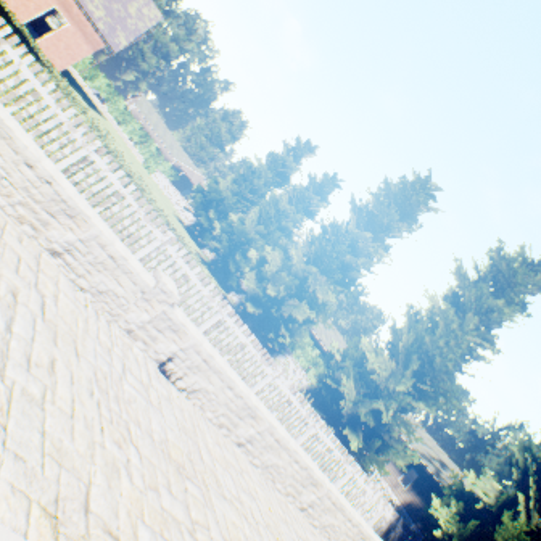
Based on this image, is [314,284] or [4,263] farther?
[314,284]

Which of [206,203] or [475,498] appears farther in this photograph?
[206,203]

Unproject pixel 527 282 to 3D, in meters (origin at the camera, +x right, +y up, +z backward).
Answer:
(10.73, -0.48, -20.45)

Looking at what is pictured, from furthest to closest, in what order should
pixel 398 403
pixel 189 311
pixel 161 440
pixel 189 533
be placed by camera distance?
pixel 398 403 > pixel 189 311 > pixel 161 440 > pixel 189 533

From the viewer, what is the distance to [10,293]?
19.8 ft

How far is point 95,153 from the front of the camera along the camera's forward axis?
420 inches

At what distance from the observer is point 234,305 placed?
116 feet

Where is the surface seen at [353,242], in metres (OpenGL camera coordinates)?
(4.61, 1.65, -27.70)

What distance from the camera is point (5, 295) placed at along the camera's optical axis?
19.4 ft

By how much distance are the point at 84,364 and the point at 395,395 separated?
49.1ft

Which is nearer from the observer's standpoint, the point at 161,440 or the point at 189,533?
the point at 189,533

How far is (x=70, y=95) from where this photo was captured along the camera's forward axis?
2654 cm

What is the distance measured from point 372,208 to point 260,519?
2211cm

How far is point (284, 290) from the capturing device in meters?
26.7

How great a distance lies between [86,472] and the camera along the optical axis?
5136 millimetres

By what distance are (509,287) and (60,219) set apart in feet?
58.4

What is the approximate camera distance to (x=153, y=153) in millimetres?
79960

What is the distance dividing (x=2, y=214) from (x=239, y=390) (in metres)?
4.88

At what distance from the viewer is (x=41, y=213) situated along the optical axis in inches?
299

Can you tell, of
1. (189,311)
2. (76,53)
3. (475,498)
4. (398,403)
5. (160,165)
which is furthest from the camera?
(160,165)

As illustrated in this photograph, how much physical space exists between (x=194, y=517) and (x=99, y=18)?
3233 cm

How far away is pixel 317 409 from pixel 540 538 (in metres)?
8.14

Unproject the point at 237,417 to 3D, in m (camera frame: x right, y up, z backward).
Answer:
(-0.49, -2.57, -10.23)
